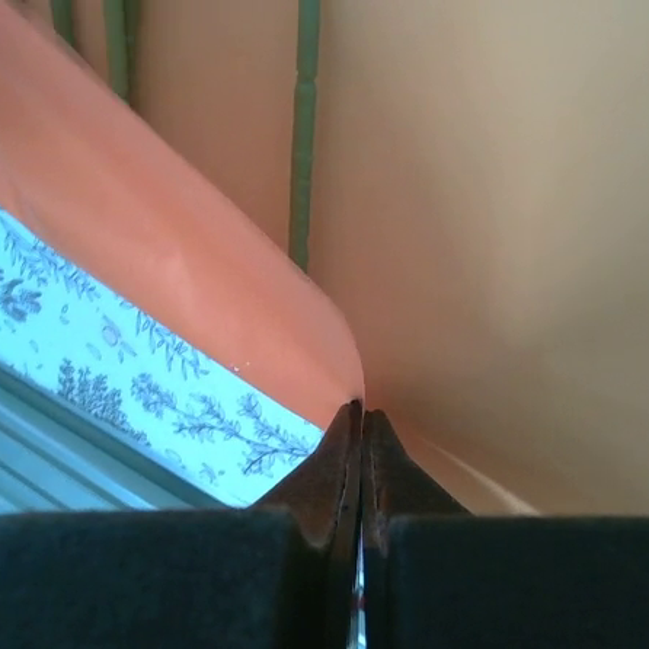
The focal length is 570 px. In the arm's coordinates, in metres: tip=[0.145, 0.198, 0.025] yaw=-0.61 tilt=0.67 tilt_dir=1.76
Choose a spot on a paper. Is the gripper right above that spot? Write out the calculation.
Paper: at (558, 262)
Where the gripper would land: (390, 397)
Offset right in the image ≈ 0.041 m
Offset up in the image ≈ 0.044 m
Image right, in the arm's axes = (cos(yaw), sin(yaw)) = (cos(-0.61), sin(-0.61)) = (0.820, -0.573)
Image up, in the arm's axes = (-sin(yaw), cos(yaw)) = (0.573, 0.820)
Move = offset right · image right + offset up · image up = 0.041 · (0.820, -0.573) + 0.044 · (0.573, 0.820) = (0.059, 0.013) m
New position = tip + move = (0.145, 0.198) + (0.059, 0.013) = (0.204, 0.211) m
Distance to move = √(0.059² + 0.013²) = 0.060 m
Lined up (within 0.02 m)? 0.060 ≥ 0.02, so no
